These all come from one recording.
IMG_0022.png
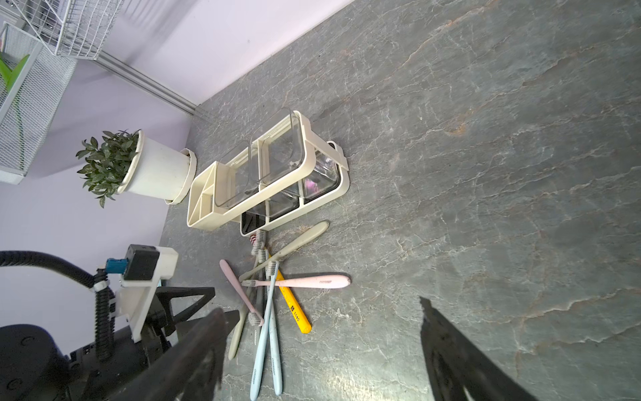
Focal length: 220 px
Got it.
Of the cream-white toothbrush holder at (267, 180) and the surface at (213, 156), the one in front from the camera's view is the cream-white toothbrush holder at (267, 180).
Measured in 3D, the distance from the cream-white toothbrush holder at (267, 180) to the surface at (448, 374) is 241mm.
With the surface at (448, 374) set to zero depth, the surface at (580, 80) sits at 122mm.
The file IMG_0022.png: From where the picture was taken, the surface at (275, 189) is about 282mm away.
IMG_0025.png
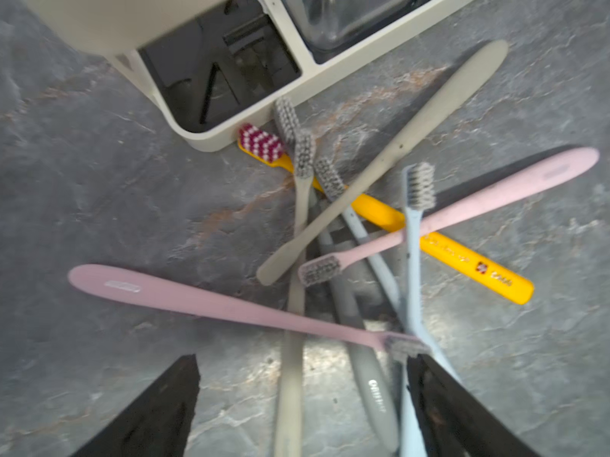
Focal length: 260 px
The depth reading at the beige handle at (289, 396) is 142mm.
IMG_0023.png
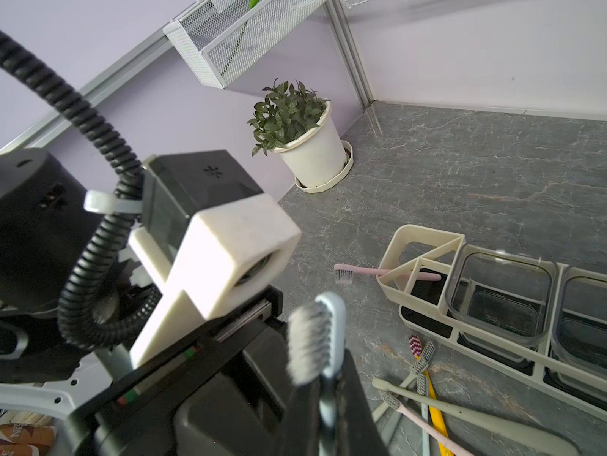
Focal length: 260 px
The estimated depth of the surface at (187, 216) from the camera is 72mm.
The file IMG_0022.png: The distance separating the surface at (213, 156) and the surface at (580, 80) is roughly 666mm.
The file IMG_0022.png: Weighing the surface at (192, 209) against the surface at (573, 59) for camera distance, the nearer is the surface at (573, 59).
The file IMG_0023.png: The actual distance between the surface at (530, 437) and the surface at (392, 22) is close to 681mm.
